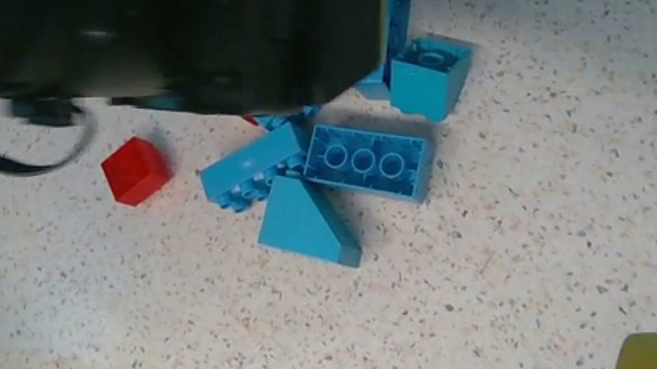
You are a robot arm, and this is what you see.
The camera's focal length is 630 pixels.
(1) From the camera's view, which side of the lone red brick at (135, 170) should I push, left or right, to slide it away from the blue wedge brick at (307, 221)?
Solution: right
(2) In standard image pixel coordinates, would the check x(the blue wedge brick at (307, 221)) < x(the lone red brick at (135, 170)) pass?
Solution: no
